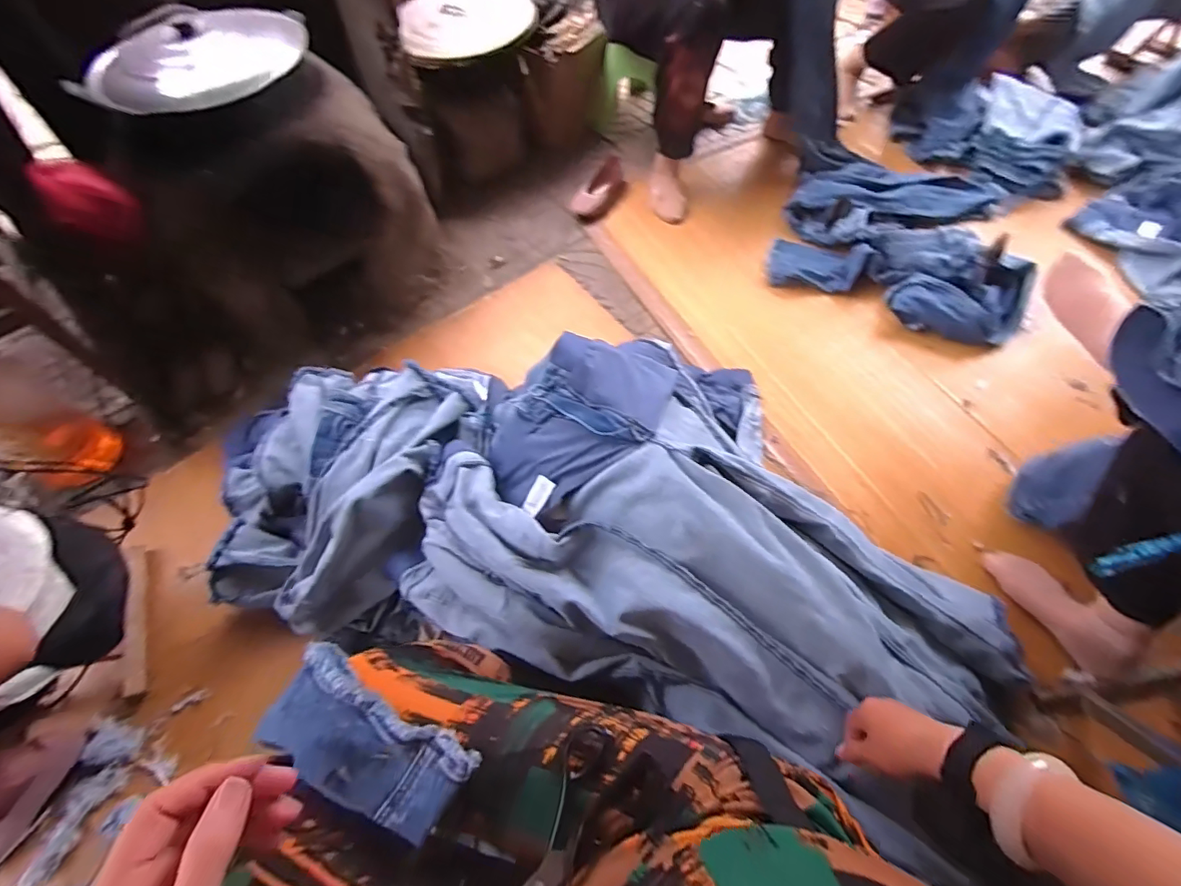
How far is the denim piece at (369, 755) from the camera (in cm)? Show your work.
Endpoints: (286, 687), (446, 808)
Physical size: about 15.7 cm
Size in the image = sqrt((446 - 286)^2 + (808 - 687)^2) = 201 px
Focal length: about 520 px
Depth = focal length * physical size / size in the image = 520 * 15.7 / 201 = 40.6 cm
